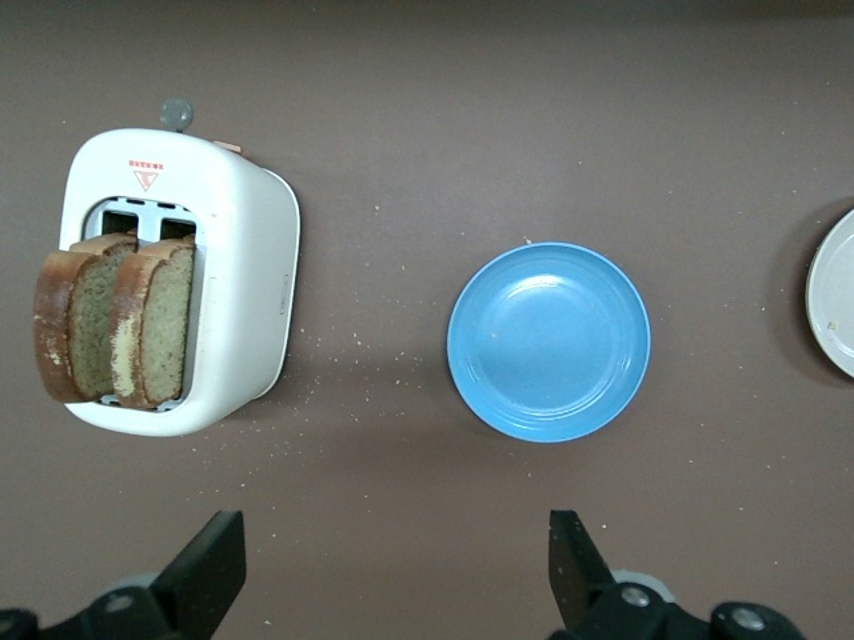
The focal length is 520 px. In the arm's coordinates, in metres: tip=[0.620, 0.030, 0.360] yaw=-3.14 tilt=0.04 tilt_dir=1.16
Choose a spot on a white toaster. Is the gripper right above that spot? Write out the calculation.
White toaster: at (247, 267)
Going straight down, the gripper lands at: (427, 341)
Error right in the picture ≈ -0.128 m
Error up in the picture ≈ 0.080 m
Picture right, in the arm's axes = (cos(yaw), sin(yaw)) = (cos(-3.14), sin(-3.14)) = (-1.000, -0.002)
Picture up, in the arm's axes = (-sin(yaw), cos(yaw)) = (0.002, -1.000)
Move = error right × picture right + error up × picture up = -0.128 × (-1.000, -0.002) + 0.080 × (0.002, -1.000) = (0.128, -0.080) m
Goal = tip + move = (0.620, 0.030) + (0.128, -0.080) = (0.748, -0.050) m
Distance to move = √(0.128² + (-0.080)²) = 0.151 m
Lined up (within 0.02 m)? 0.151 ≥ 0.02, so no
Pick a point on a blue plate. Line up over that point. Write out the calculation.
Blue plate: at (547, 342)
Going straight down, the gripper lands at: (427, 341)
Error right in the picture ≈ 0.122 m
Error up in the picture ≈ -0.001 m
Picture right, in the arm's axes = (cos(yaw), sin(yaw)) = (cos(-3.14), sin(-3.14)) = (-1.000, -0.002)
Picture up, in the arm's axes = (-sin(yaw), cos(yaw)) = (0.002, -1.000)
Move = error right × picture right + error up × picture up = 0.122 × (-1.000, -0.002) + (-0.001) × (0.002, -1.000) = (-0.122, 0.001) m
Goal = tip + move = (0.620, 0.030) + (-0.122, 0.001) = (0.498, 0.031) m
Distance to move = √((-0.122)² + 0.001²) = 0.122 m
Lined up before the move (within 0.02 m)? 0.122 ≥ 0.02, so no
